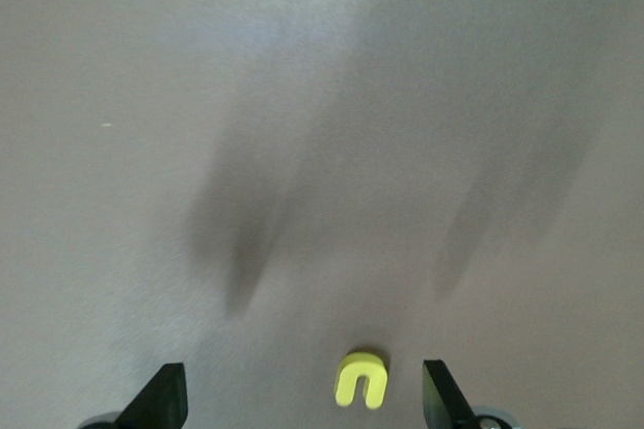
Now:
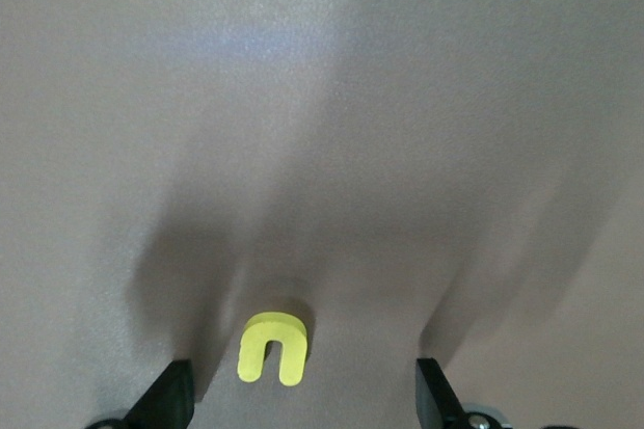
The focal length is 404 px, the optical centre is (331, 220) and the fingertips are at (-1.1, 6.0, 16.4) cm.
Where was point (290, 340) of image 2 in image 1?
[375, 374]
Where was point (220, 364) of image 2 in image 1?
[320, 392]
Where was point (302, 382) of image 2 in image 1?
[383, 405]
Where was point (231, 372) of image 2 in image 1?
[327, 398]
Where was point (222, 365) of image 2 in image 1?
[322, 392]
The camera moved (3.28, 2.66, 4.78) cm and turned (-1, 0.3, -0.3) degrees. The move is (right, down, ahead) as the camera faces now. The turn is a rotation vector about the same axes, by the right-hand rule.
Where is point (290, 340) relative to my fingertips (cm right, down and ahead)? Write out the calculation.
Match in image 1: (375, 374)
Lens distortion: small
With the camera's turn undone = (375, 374) rotated by (1, -0.3, 0.3) degrees = (372, 366)
Shift in x = 372 - 290 = 82 px
Pixels from centre = 372 - 331 = 41 px
Depth = (focal length * move right - pixels from centre * move ahead) / shift = (404 * 3.28 - 41 * 4.78) / 82 = (1325.12 - 195.98) / 82 = 1129.14 / 82 = 13.8 cm
Right of the camera = (x - centre x) * depth / focal length = (290 - 331) * 13.8 / 404 = -1.4 cm
Down from the camera = (y - centre y) * depth / focal length = (340 - 220) * 13.8 / 404 = 4.1 cm
Offset = (right, down, depth) - fingertips = (-1.4, 4.1, 13.8) - (-1.1, 6.0, 16.4) = (-0.3, -1.9, -2.6) cm
Would closing now pinch that exact spot? no
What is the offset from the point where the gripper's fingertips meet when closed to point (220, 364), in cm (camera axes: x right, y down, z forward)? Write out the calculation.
Match in image 1: (320, 392)
Lens distortion: small
With the camera's turn undone = (320, 392) rotated by (1, -0.3, 0.3) degrees = (317, 384)
Shift in x = 317 - 220 = 97 px
Pixels from centre = 317 - 331 = -14 px
Depth = (focal length * move right - pixels from centre * move ahead) / shift = (404 * 3.28 - (-14) * 4.78) / 97 = (1325.12 - (-66.92)) / 97 = 1392.04 / 97 = 14.4 cm
Right of the camera = (x - centre x) * depth / focal length = (220 - 331) * 14.4 / 404 = -4.0 cm
Down from the camera = (y - centre y) * depth / focal length = (364 - 220) * 14.4 / 404 = 5.1 cm
Offset = (right, down, depth) - fingertips = (-4.0, 5.1, 14.4) - (-1.1, 6.0, 16.4) = (-2.9, -0.9, -2.0) cm
Would closing now pinch that exact spot? maybe
